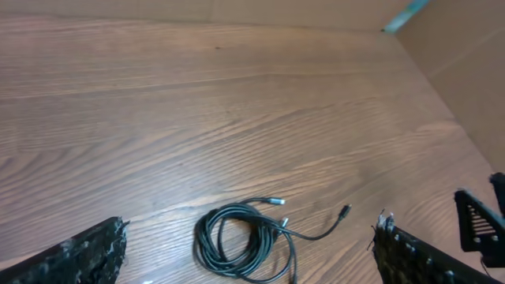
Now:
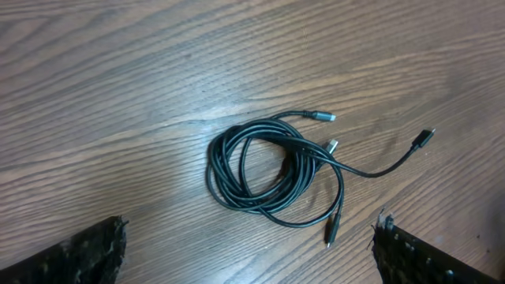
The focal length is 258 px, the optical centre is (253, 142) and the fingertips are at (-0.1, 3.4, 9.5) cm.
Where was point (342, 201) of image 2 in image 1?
[296, 262]
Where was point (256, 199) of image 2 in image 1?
[231, 263]
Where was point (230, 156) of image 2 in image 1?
[211, 232]
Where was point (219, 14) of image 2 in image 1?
[202, 138]
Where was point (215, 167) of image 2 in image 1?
[201, 240]
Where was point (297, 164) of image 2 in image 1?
[259, 236]
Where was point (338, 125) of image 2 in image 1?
[287, 207]
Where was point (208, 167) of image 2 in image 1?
[195, 241]
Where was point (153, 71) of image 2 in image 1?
[157, 174]
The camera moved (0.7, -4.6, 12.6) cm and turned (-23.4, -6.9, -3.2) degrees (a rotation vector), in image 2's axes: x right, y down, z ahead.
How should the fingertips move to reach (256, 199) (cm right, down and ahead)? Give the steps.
Match in image 1: (231, 263)
Lens distortion: small
Without the rotation = (231, 263) rotated by (23.4, 6.9, 3.2) degrees = (260, 149)
Shift in y = 149 − 199 = -50 px
Pixels from centre = 149 − 142 = 7 px
Depth = (focal length × move down − pixels from centre × move ahead) / shift = (258 × (-4.6) − 7 × 12.6) / (-50) = (-1186.8 − 88.2) / (-50) = -1275 / (-50) = 25.5 cm
Right of the camera = (x − centre x) × depth / focal length = (256 − 253) × 25.5 / 258 = 0.3 cm
Down from the camera = (y − centre y) × depth / focal length = (199 − 142) × 25.5 / 258 = 5.6 cm
Offset = (right, down, depth) − fingertips = (0.3, 5.6, 25.5) − (-0.1, 3.4, 9.5) = (0.4, 2.2, 16.0) cm
Between the fingers? no
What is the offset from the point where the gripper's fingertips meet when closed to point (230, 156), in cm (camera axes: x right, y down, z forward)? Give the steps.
Match in image 1: (211, 232)
Lens distortion: small
Without the rotation = (211, 232) rotated by (23.4, 6.9, 3.2) degrees = (242, 121)
Shift in y = 121 − 156 = -35 px
Pixels from centre = 121 − 142 = -21 px
Depth = (focal length × move down − pixels from centre × move ahead) / shift = (258 × (-4.6) − (-21) × 12.6) / (-35) = (-1186.8 − (-264.6)) / (-35) = -922.2 / (-35) = 26.3 cm
Right of the camera = (x − centre x) × depth / focal length = (230 − 253) × 26.3 / 258 = -2.3 cm
Down from the camera = (y − centre y) × depth / focal length = (156 − 142) × 26.3 / 258 = 1.4 cm
Offset = (right, down, depth) − fingertips = (-2.3, 1.4, 26.3) − (-0.1, 3.4, 9.5) = (-2.2, -2.0, 16.8) cm
Between the fingers? no
